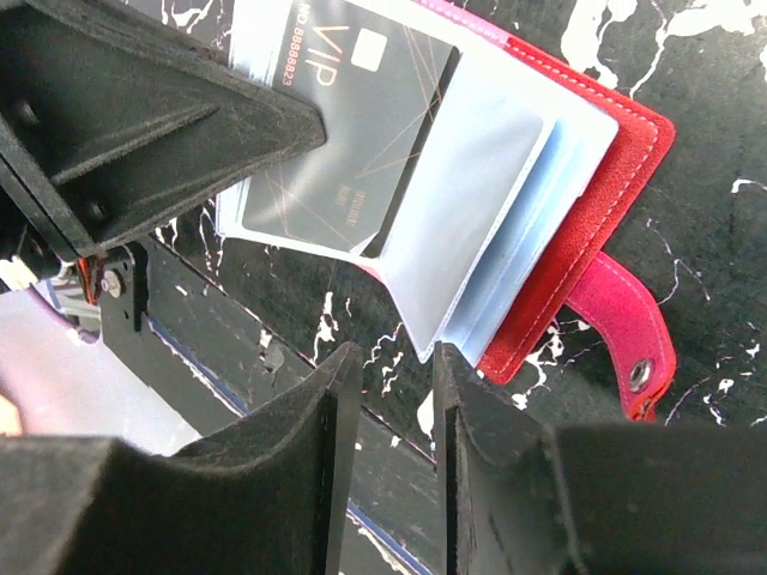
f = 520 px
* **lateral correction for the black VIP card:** left
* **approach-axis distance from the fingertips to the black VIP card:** 3 in
